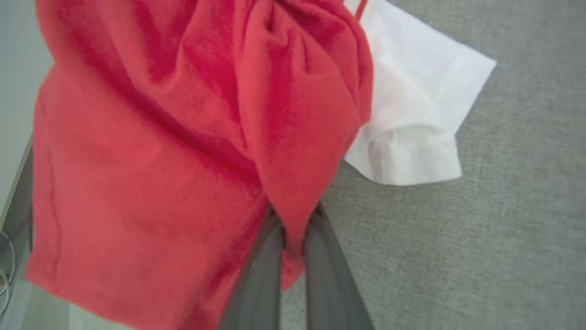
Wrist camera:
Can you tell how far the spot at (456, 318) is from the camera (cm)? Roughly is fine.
approx. 8 cm
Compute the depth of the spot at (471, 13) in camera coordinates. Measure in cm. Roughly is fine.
approx. 10 cm
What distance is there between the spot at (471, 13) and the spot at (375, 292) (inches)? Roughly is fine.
approx. 5 in
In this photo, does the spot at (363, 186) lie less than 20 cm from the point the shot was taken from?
yes
